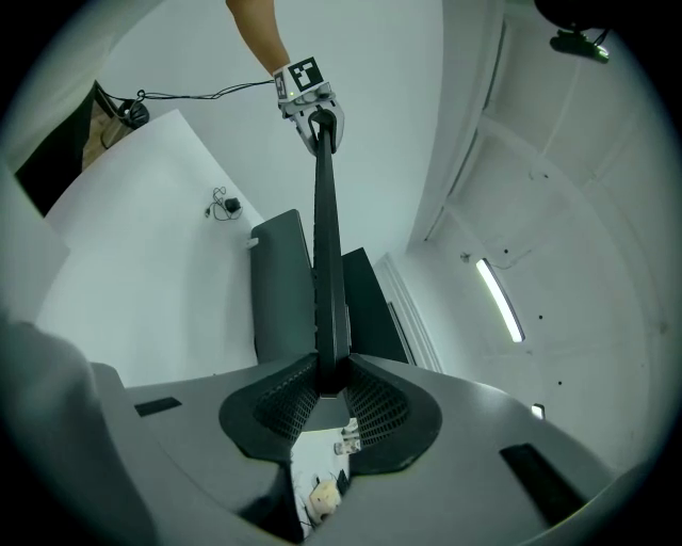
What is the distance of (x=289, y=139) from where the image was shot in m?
1.038

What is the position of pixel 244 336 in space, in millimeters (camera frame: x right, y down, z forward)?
(-300, 205, 460)

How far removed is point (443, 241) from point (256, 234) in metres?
3.693

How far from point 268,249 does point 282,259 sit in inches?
3.98

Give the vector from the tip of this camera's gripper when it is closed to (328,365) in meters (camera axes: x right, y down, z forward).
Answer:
(0.001, 0.010, -0.005)

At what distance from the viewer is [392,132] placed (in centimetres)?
119.5

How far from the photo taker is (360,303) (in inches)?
23.36

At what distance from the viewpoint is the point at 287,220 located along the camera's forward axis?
2.168 ft

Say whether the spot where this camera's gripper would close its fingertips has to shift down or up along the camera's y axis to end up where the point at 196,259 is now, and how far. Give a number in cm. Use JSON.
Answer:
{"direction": "up", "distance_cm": 9.0}

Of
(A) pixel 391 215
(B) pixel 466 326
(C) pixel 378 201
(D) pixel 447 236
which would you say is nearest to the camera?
(C) pixel 378 201

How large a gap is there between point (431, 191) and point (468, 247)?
1.307 m

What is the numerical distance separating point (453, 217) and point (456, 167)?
87.9 cm

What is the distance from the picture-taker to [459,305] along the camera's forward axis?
281.2 centimetres

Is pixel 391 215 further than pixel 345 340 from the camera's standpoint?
Yes

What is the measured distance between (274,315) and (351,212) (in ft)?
5.923

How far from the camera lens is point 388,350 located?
1.682 ft

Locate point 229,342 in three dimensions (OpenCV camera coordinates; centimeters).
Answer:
(-30.7, 19.9, 38.8)

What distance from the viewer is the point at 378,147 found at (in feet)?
4.305

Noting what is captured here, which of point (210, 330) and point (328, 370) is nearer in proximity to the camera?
point (328, 370)

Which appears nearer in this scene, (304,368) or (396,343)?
(304,368)

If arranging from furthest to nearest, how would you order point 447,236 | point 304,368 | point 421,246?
point 421,246 > point 447,236 > point 304,368

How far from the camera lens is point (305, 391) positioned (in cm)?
8.6

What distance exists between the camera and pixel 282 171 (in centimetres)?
126.3

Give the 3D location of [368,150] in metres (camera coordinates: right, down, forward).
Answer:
(0.290, -1.167, 1.318)

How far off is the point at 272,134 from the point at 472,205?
117.76 inches

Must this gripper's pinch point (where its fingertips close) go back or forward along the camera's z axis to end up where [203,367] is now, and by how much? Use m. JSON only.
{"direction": "forward", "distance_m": 0.167}

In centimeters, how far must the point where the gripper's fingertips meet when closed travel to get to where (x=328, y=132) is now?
39.9
